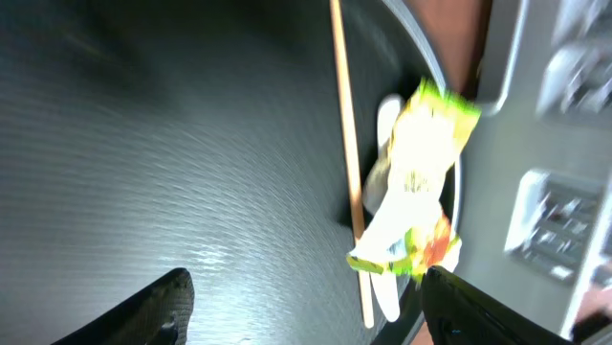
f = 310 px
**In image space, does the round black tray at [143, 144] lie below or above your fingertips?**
Above.

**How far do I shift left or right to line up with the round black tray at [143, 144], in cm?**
8.2 centimeters left.

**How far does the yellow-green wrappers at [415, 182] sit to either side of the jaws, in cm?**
7.0 centimeters right.

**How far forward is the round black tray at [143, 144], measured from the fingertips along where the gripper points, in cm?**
7.5 centimeters.

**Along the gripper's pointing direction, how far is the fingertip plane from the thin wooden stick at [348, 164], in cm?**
11.8 centimeters.

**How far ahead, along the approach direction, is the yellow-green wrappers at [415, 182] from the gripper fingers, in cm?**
10.8 centimeters.

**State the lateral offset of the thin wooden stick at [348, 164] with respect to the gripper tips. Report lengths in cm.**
2.7 centimeters right.

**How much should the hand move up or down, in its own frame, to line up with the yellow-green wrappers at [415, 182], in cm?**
2.2 centimeters down.

